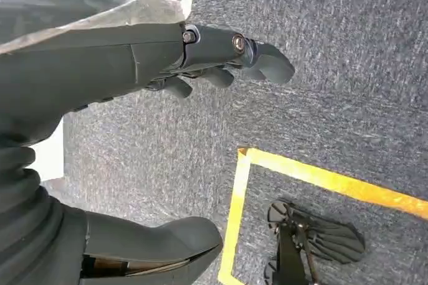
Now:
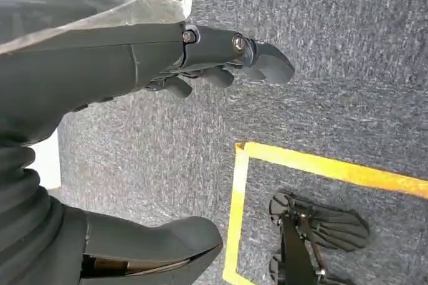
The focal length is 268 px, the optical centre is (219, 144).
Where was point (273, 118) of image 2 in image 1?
[277, 127]
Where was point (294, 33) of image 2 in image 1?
[303, 44]
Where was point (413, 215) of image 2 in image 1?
[409, 233]
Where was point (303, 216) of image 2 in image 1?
[300, 226]
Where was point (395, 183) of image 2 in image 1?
[394, 201]
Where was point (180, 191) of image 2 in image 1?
[181, 191]
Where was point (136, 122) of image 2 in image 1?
[140, 120]
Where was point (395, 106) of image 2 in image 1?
[399, 125]
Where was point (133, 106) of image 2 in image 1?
[138, 104]
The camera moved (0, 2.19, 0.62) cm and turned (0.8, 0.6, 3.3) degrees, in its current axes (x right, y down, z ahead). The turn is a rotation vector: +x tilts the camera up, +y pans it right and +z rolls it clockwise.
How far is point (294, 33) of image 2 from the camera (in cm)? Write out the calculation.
In image 1: (303, 44)
Lens distortion: small
With the camera's turn undone = (303, 44) rotated by (-0.8, -0.6, -3.3) degrees = (294, 44)
Parallax in y = 44 - 33 = 11 px
Pixels from centre = 44 - 144 = -100 px
Depth = (focal length * move down - pixels from centre * move ahead) / parallax = (268 * 2.19 - (-100) * 0.62) / 11 = (586.92 - (-62)) / 11 = 648.92 / 11 = 59.0 cm
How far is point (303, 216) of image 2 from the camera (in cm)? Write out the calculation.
In image 1: (300, 226)
Lens distortion: small
With the camera's turn undone = (300, 226) rotated by (-0.8, -0.6, -3.3) degrees = (302, 225)
Parallax in y = 225 - 216 = 9 px, too small to triangulate
Depth by eye ~ 59.9 cm
